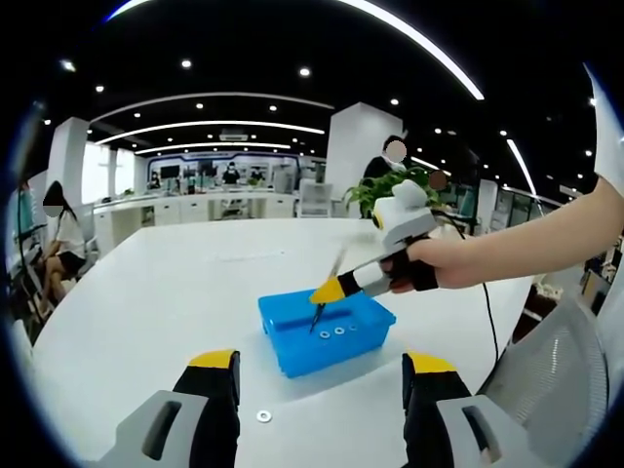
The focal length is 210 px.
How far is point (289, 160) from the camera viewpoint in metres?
4.822

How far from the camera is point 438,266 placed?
0.211 metres

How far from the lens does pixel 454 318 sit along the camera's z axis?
352 millimetres

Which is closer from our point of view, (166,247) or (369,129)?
(166,247)

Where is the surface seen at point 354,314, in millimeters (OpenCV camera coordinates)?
(54, 106, 347)

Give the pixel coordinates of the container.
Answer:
(293, 345)

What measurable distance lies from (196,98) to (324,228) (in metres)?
3.966

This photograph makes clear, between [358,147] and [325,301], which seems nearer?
[325,301]

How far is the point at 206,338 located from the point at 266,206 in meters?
2.664

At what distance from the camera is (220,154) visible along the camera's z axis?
437.6 cm

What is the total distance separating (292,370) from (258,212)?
3.022 meters

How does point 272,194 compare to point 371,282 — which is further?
point 272,194

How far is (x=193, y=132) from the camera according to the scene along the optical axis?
387.3cm

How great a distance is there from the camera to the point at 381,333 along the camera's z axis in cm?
26.5

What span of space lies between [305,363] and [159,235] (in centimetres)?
87.9

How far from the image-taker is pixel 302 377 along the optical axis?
0.721 feet

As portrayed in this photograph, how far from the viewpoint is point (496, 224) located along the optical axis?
12.997 feet

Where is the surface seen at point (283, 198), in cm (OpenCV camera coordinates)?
(-56.7, -78.6, 278.1)
